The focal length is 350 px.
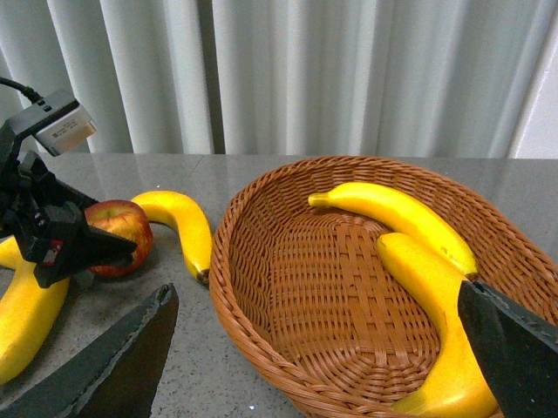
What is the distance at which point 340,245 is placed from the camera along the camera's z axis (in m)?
0.37

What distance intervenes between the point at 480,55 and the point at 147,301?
2.186 feet

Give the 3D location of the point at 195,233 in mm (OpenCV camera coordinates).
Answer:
(-86, 21, 354)

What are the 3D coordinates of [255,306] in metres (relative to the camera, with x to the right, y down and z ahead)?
(-0.020, 0.075, 0.278)

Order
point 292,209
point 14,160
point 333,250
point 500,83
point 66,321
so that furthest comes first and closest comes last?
point 500,83 > point 292,209 > point 333,250 > point 66,321 > point 14,160

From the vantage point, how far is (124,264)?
318 mm

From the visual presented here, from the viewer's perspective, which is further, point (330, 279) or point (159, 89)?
point (159, 89)

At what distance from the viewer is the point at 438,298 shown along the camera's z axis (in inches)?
10.20

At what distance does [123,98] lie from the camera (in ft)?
2.00

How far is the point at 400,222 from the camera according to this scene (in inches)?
14.45

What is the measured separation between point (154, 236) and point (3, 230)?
0.17 metres

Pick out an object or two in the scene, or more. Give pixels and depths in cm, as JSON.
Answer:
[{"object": "basket", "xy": [248, 287], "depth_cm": 28.7}]

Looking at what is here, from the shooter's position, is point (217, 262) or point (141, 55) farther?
point (141, 55)

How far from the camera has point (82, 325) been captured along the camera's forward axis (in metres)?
0.29

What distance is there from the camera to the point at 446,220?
0.37 m

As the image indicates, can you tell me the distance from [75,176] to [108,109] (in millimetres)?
154

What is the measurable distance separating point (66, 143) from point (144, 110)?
420mm

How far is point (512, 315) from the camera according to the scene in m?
0.08
